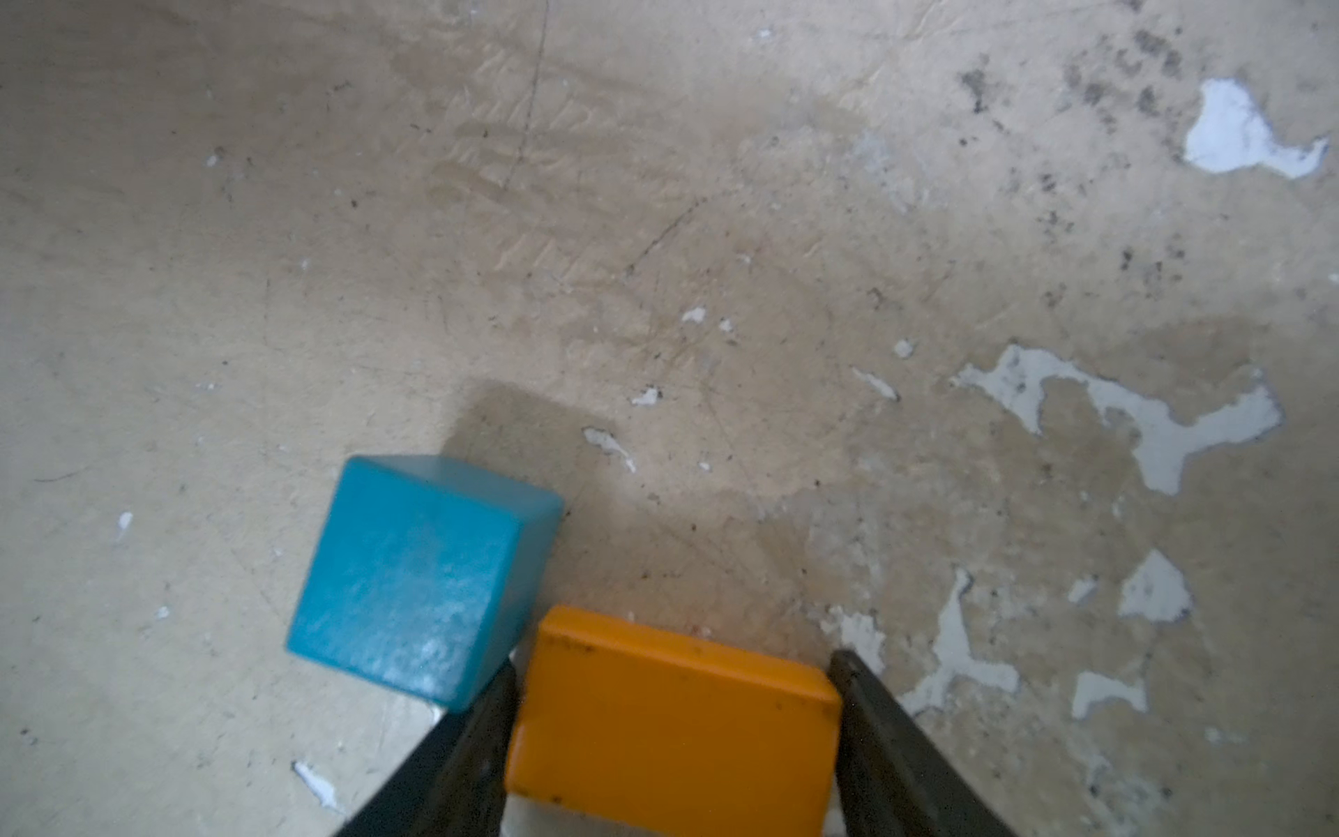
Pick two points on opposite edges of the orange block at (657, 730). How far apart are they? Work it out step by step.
Real size ~ 5.6 cm
Edges: (523, 697), (832, 773)
Size in the image = sqrt((832 - 523)**2 + (773 - 697)**2) = 318 px
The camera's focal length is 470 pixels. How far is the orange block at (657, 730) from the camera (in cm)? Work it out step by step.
Depth = focal length * real size / size in the image = 470 * 5.6 / 318 = 8.3 cm
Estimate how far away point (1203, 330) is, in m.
0.103
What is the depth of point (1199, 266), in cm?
10.4
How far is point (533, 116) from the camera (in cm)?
10.7
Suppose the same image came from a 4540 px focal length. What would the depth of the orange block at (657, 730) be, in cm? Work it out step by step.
Depth = focal length * real size / size in the image = 4540 * 5.6 / 318 = 79.9 cm
